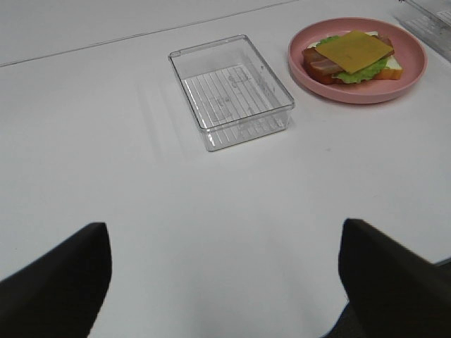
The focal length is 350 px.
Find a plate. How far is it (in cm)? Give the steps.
Pixel: (409, 52)
Edge pixels: (288, 60), (426, 60)
Size in the image = 426 − 288 = 138 px
Actual size ≈ 20.6 cm
Depth = focal length × actual size / size in the image = 350 × 20.6 / 138 = 52.2 cm
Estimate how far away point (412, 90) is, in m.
0.534
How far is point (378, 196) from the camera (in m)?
0.415
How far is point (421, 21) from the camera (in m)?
0.623
